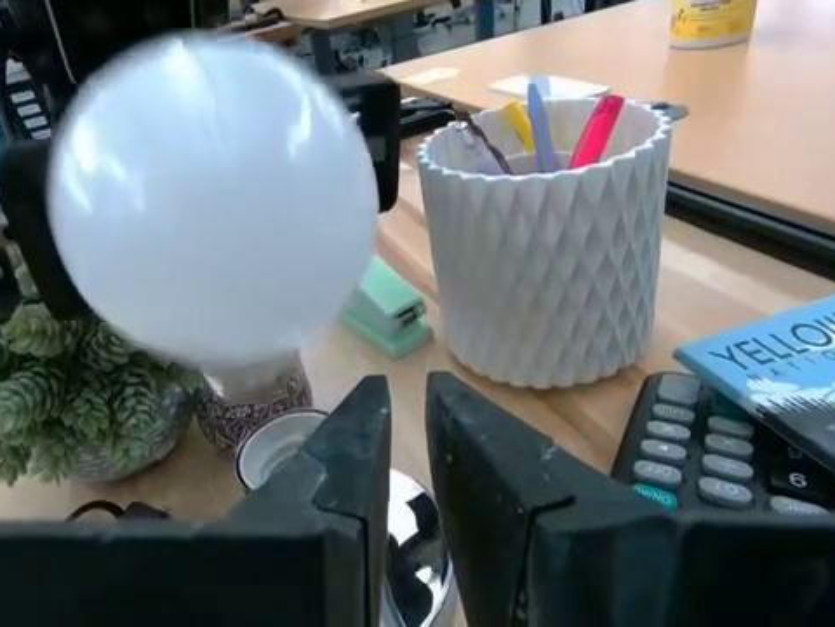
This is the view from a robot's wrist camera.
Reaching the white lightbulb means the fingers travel 1.3 inches left, 1.6 inches up and 0.1 inches back.
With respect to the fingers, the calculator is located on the right.
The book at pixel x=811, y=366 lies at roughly 9.3 inches from the camera.
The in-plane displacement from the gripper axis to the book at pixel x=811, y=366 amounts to 7.1 inches right and 1.9 inches down.
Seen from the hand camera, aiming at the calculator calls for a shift down.
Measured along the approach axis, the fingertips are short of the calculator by 3.4 inches.
